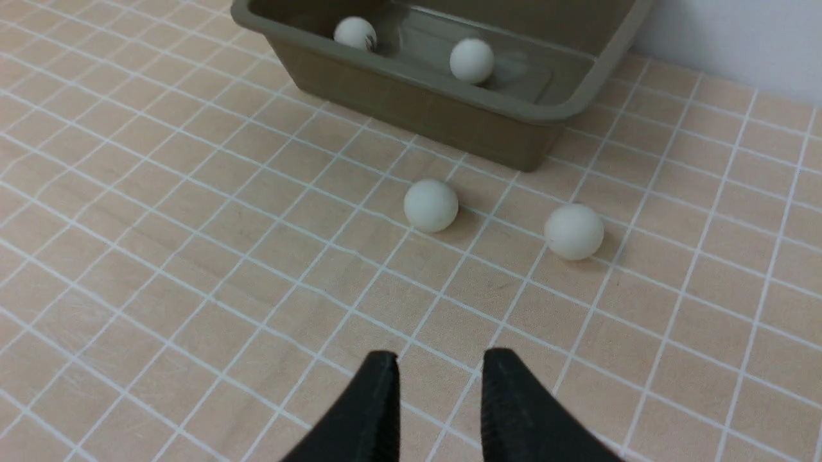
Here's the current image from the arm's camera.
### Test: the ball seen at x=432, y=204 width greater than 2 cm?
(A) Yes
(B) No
A

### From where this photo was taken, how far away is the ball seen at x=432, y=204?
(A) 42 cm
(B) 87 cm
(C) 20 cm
A

